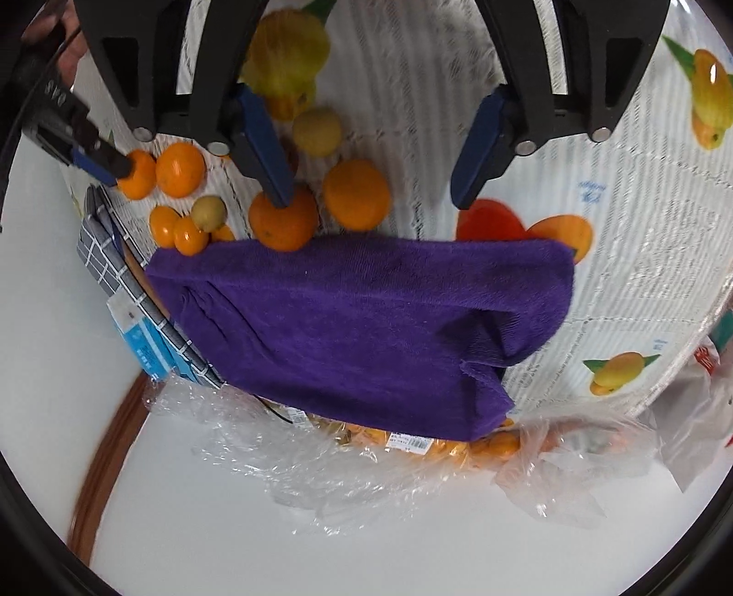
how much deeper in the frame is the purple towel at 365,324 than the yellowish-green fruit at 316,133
Approximately 9.8 centimetres
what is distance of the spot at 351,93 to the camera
Approximately 11.3 centimetres
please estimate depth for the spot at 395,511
Approximately 31.1 centimetres
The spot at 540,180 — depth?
Approximately 11.3 centimetres
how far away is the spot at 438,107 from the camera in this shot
Approximately 10.8 centimetres
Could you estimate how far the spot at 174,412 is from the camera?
Approximately 48.5 centimetres
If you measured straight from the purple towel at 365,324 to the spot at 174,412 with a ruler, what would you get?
Approximately 60.0 centimetres
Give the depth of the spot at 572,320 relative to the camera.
Approximately 15.7 centimetres
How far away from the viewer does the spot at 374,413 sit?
Approximately 28.2 centimetres
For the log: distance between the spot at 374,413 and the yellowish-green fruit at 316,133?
Approximately 27.2 centimetres
